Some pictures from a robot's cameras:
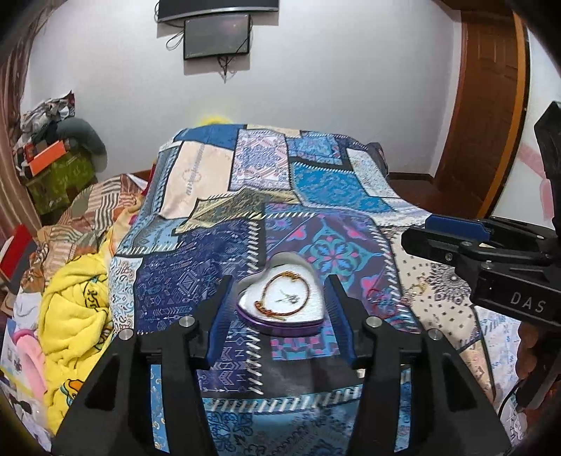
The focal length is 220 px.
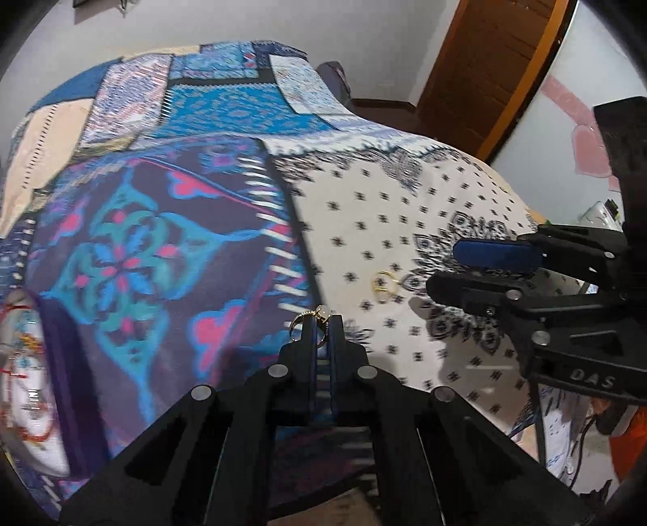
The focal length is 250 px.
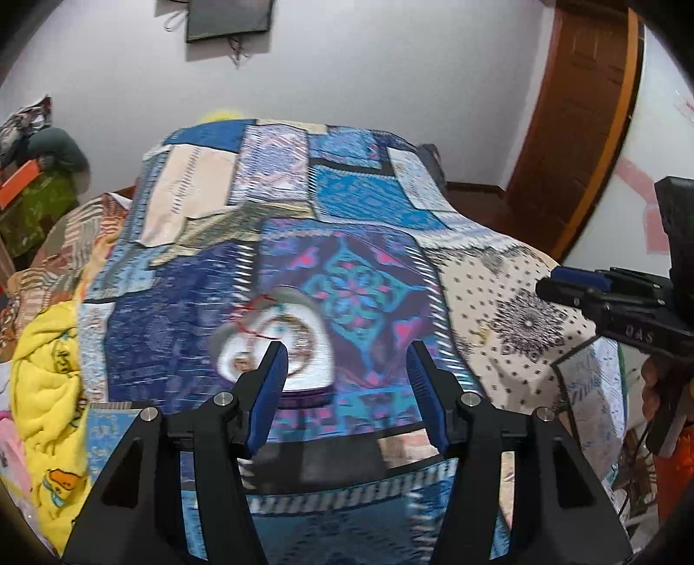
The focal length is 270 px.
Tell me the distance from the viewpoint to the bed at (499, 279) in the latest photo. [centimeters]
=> Around 33.0 cm
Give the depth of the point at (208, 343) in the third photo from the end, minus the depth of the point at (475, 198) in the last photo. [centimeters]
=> -179.5 cm
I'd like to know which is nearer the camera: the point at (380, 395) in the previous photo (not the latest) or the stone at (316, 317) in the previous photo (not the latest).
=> The point at (380, 395) in the previous photo (not the latest)
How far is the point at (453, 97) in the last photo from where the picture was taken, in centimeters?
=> Around 129.4 cm
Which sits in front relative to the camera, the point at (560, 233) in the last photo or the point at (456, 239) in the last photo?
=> The point at (456, 239) in the last photo
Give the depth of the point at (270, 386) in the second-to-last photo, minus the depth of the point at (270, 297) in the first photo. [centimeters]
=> -15.6 cm
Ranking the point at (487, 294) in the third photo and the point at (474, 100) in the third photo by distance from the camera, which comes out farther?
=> The point at (474, 100) in the third photo
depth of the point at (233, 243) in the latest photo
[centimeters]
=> Around 28.6 cm
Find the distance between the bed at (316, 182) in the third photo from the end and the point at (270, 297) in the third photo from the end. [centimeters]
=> Around 45.2 cm
